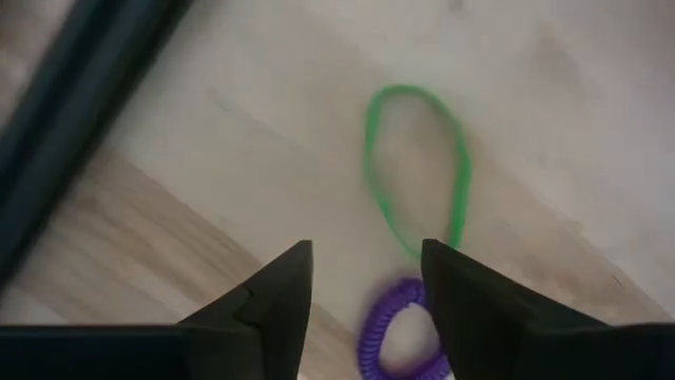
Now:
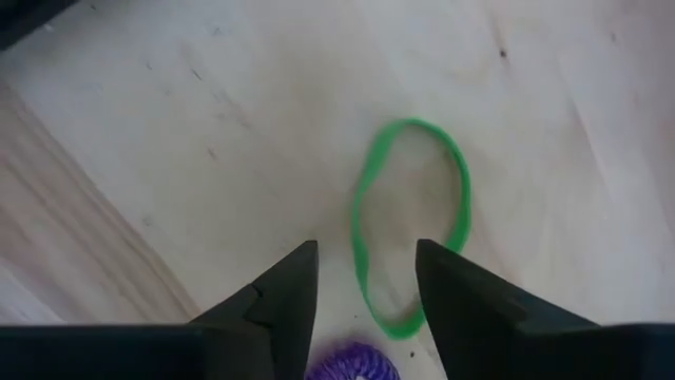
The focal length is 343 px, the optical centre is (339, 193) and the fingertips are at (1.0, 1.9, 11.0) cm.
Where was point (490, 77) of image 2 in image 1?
[451, 30]
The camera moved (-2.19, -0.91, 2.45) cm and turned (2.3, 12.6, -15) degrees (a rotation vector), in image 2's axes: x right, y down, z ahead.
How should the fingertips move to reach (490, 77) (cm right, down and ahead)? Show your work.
In image 1: (451, 30)
Lens distortion: small
With the camera's turn undone = (451, 30) rotated by (-2.3, -12.6, 15) degrees = (405, 77)
Disparity in x = 405 - 490 = -85 px
Pixels from centre = 405 - 339 = 66 px
Depth = (focal length * move right - pixels from centre * move ahead) / disparity = (343 * (-2.19) - 66 * 2.45) / (-85) = (-751.17 - 161.7) / (-85) = -912.87 / (-85) = 10.7 cm
Right of the camera = (x - centre x) * depth / focal length = (490 - 339) * 10.7 / 343 = 4.7 cm
Down from the camera = (y - centre y) * depth / focal length = (77 - 193) * 10.7 / 343 = -3.6 cm
Offset = (right, down, depth) - fingertips = (4.7, -3.6, 10.7) - (1.0, 1.9, 11.0) = (3.7, -5.5, -0.3) cm
Between the fingers? no
